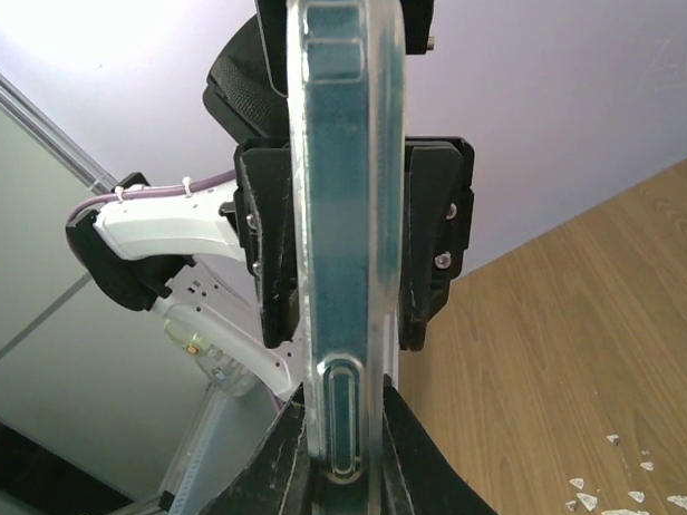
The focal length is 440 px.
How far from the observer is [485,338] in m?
0.593

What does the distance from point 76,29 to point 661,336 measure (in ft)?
2.805

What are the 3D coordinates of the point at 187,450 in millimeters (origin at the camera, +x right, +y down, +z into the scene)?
(-328, 408, 912)

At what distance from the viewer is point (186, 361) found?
104.2 cm

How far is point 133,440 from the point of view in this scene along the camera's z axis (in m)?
1.228

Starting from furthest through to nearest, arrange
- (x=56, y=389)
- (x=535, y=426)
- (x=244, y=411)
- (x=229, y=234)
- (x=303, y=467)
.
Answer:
(x=56, y=389), (x=244, y=411), (x=535, y=426), (x=229, y=234), (x=303, y=467)

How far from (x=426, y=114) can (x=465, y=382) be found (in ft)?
1.276

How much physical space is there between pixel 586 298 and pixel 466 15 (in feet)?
1.308

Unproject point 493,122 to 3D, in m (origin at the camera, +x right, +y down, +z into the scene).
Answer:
(0.223, -0.202, 0.647)

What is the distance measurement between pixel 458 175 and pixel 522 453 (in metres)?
0.384

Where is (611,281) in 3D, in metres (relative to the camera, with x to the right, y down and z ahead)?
(0.324, 0.029, 0.522)

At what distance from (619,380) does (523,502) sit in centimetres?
15.2

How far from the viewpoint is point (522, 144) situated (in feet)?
2.161

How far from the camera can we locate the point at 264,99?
239mm

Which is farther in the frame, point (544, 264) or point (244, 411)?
point (244, 411)

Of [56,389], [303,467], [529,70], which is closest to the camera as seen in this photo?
[303,467]

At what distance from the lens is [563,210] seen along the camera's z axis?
702 millimetres

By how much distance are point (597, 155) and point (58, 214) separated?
3.155 feet

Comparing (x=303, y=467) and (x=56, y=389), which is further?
(x=56, y=389)

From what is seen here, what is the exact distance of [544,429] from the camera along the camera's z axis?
442 millimetres

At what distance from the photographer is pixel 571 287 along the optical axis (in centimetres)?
55.9

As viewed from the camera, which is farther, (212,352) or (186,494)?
(212,352)

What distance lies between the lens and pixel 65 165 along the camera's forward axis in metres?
0.744
